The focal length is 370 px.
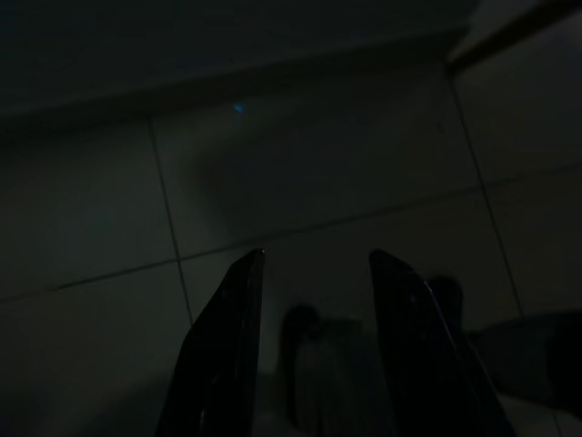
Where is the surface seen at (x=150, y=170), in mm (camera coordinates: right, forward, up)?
(-246, 642, 81)

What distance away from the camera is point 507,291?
26.12 inches

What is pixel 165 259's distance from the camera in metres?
0.621

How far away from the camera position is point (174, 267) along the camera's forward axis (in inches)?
24.40

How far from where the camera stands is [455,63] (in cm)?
73.0

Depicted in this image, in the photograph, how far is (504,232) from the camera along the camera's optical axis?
683 millimetres

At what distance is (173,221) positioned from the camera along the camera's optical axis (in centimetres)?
63.1

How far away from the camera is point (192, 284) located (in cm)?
61.9

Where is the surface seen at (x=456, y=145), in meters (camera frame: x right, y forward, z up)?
(0.318, 0.705, 0.138)

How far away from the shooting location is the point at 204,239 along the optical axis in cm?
63.2

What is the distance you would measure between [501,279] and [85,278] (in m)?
0.729

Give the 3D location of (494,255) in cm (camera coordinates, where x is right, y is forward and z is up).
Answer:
(37.3, 67.2, -7.0)

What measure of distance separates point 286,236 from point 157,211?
226mm

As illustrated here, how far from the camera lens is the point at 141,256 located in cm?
61.8
